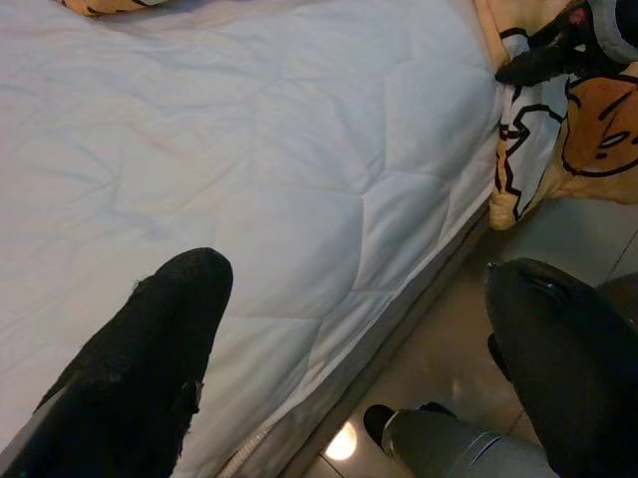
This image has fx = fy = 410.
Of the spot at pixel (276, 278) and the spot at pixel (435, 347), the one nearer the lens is the spot at pixel (276, 278).
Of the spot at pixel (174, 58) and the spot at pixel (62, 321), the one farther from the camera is the spot at pixel (174, 58).
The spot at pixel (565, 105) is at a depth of 0.413 metres.
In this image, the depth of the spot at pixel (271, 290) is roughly 0.311 metres.
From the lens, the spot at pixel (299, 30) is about 0.390 metres away.
